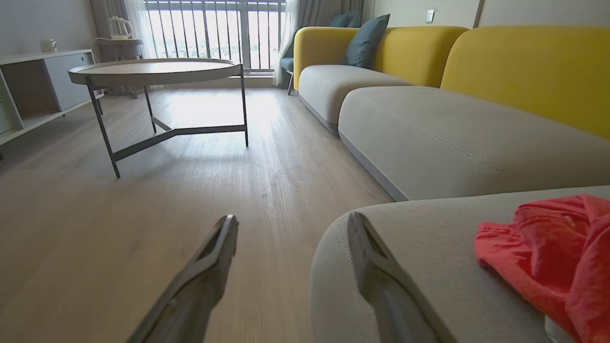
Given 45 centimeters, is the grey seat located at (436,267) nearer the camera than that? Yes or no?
yes
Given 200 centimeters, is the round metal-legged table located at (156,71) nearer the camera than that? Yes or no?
yes
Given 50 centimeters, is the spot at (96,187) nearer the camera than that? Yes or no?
no
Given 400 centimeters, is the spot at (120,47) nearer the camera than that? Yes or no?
yes
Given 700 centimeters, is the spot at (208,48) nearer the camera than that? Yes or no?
yes
